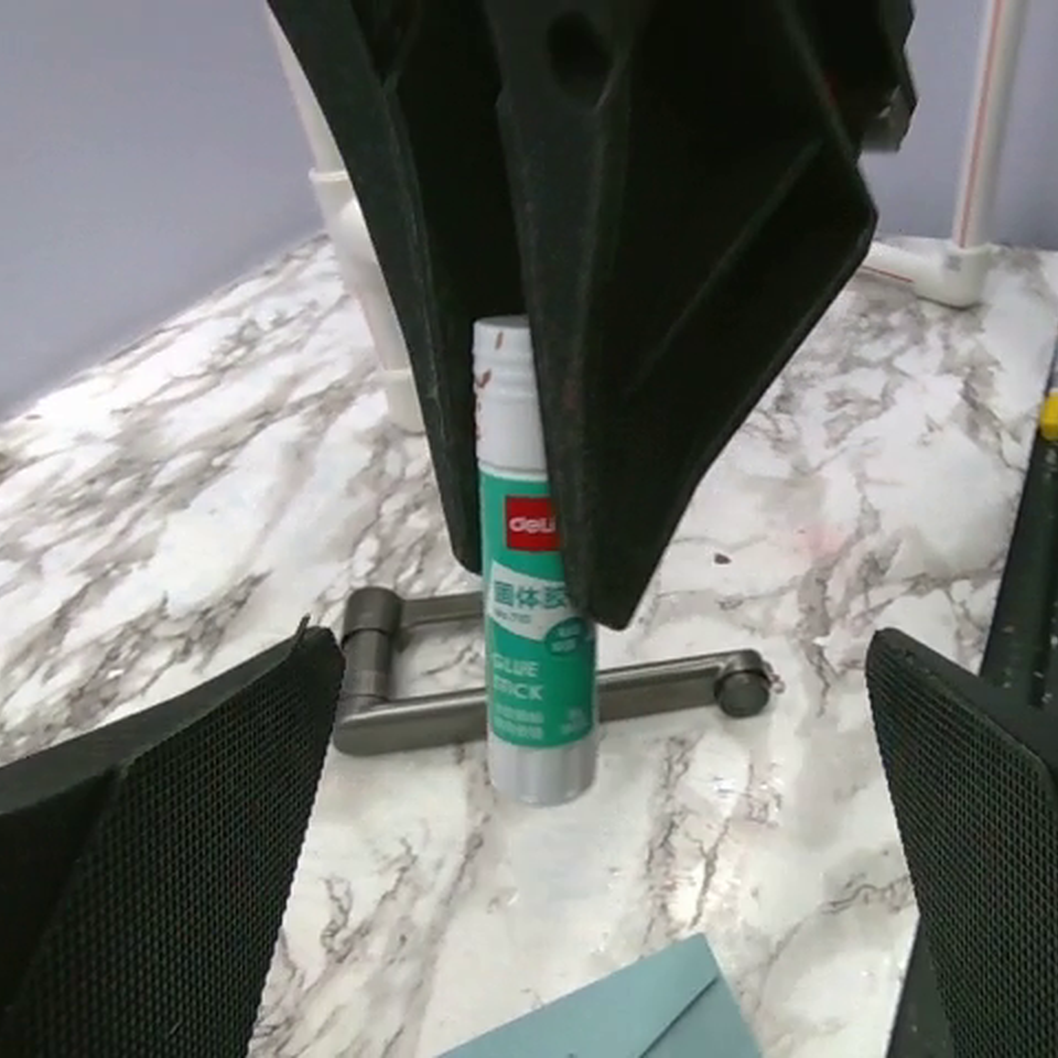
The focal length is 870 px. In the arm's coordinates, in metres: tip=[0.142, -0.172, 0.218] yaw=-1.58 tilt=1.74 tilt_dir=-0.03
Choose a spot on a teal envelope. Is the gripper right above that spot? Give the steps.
Teal envelope: at (662, 1008)
Where the gripper would land: (603, 649)
Error right in the image: about -0.003 m
Error up in the image: about 0.022 m, after correcting for the viewing angle (in raw pixels, the point is below the landing spot)
Image right, in the arm's axes = (cos(yaw), sin(yaw)) = (cos(-1.58), sin(-1.58)) = (-0.009, -1.000)
Image up, in the arm's axes = (-sin(yaw), cos(yaw)) = (1.000, -0.009)
Move = error right * image right + error up * image up = -0.003 * (-0.009, -1.000) + 0.022 * (1.000, -0.009) = (0.022, 0.003) m
New position = tip + move = (0.142, -0.172) + (0.022, 0.003) = (0.164, -0.169) m
Distance to move = sqrt(0.022^2 + 0.003^2) = 0.022 m
Lined up (within 0.02 m)? 0.022 >= 0.02, so no
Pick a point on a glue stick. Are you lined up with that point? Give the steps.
Glue stick: at (538, 640)
Where the gripper would land: (603, 649)
Error right in the image: about -0.009 m
Error up in the image: about -0.005 m
Image right, in the arm's axes = (cos(yaw), sin(yaw)) = (cos(-1.58), sin(-1.58)) = (-0.009, -1.000)
Image up, in the arm's axes = (-sin(yaw), cos(yaw)) = (1.000, -0.009)
Move = error right * image right + error up * image up = -0.009 * (-0.009, -1.000) + (-0.005) * (1.000, -0.009) = (-0.005, 0.009) m
New position = tip + move = (0.142, -0.172) + (-0.005, 0.009) = (0.137, -0.163) m
Distance to move = sqrt((-0.005)^2 + 0.009^2) = 0.010 m
Lined up (within 0.02 m)? 0.010 < 0.02, so yes
